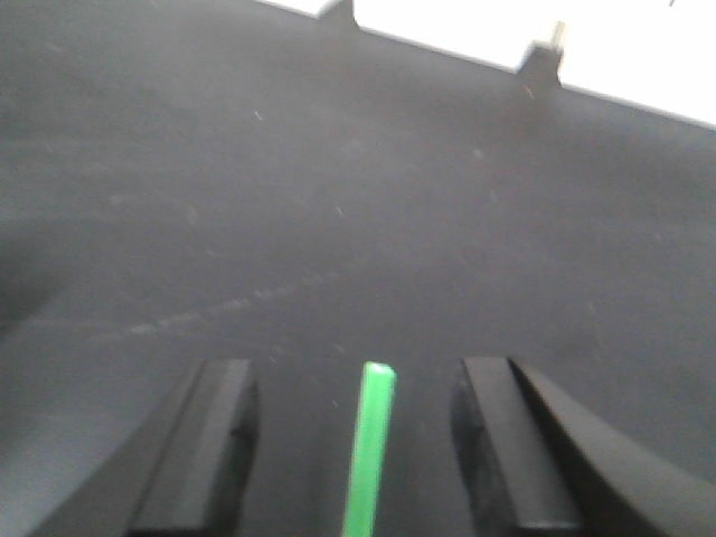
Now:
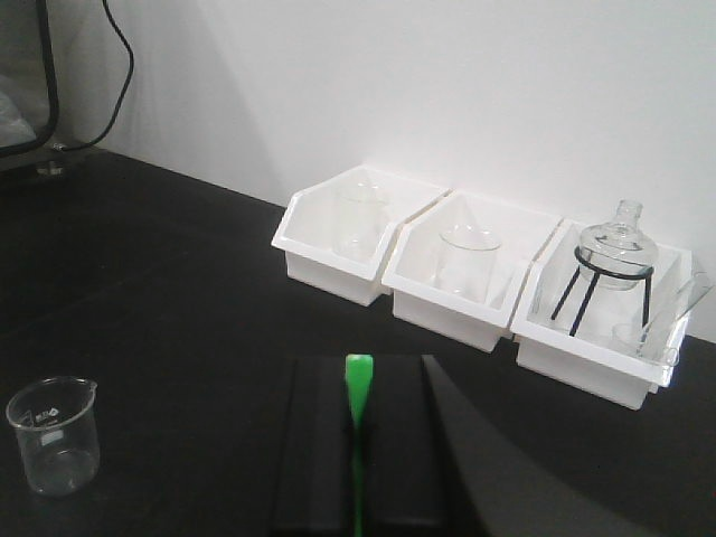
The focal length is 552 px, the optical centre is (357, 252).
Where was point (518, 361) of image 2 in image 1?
[563, 81]
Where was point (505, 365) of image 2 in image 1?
[542, 92]
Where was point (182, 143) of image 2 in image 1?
out of view
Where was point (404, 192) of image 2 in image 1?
out of view
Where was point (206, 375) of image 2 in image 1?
[18, 131]
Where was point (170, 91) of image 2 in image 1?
out of view
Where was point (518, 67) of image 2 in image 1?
out of view
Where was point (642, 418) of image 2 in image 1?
out of view
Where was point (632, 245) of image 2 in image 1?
out of view
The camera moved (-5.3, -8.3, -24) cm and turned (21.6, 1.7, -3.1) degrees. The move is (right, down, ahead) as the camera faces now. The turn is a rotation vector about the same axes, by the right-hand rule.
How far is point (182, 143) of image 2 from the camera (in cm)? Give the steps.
Match in image 1: out of view, so can't triangulate
Depth by eye ≈ 106.1 cm
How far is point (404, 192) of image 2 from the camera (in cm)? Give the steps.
Match in image 1: out of view, so can't triangulate
Depth by eye ≈ 84.0 cm
